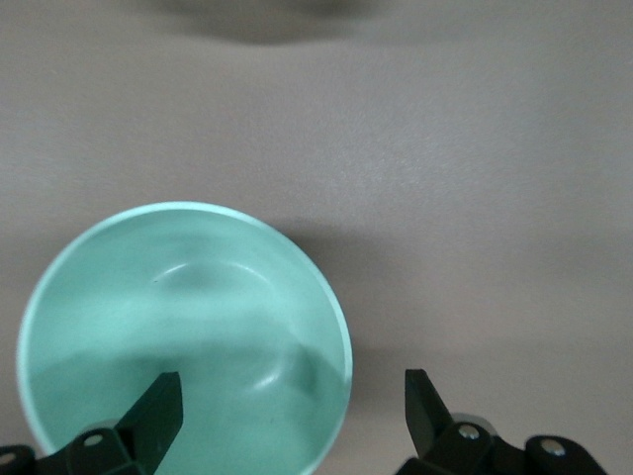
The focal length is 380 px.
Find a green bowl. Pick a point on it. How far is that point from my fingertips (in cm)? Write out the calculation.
Where the fingertips would meet: at (293, 378), depth ≈ 16.4 cm
Green bowl: at (187, 328), depth ≈ 19.9 cm
Ahead = object depth − fingertip depth = 19.9 − 16.4 = 3.5 cm
Right of the fingertips ≈ -5.8 cm
Down from the fingertips ≈ -1.3 cm
Distance = √(ahead² + right² + down²) = √(3.5² + (-5.8)² + (-1.3)²) = 6.9 cm
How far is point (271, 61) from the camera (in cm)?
18.9
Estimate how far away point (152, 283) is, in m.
0.195
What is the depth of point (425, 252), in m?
0.195
